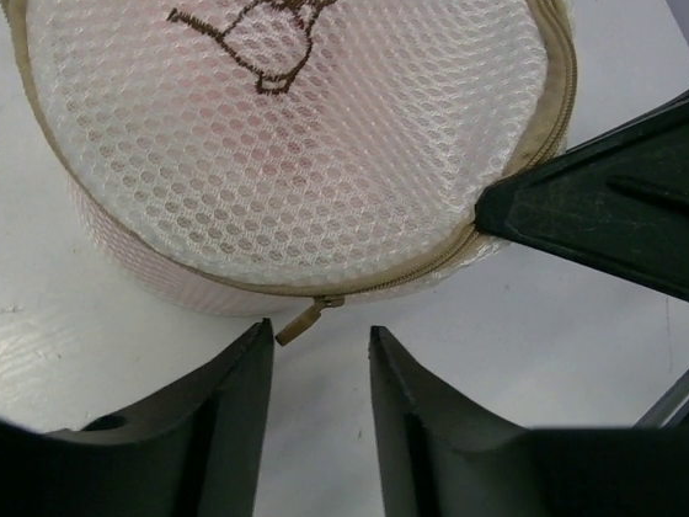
From the lens, point (665, 75) is about 50 cm away.
Between point (135, 198) and point (22, 182), the one closer to the camera is point (135, 198).
Point (492, 341) has a depth from the camera of 31 cm.
From where the picture was taken, point (464, 219) is about 14 cm away.
In this image, the depth of point (461, 227) is roughly 14 cm.
From where the picture was taken, point (126, 97) is about 12 cm away.
The real-world distance between point (135, 198) and point (461, 227) is approximately 9 cm.
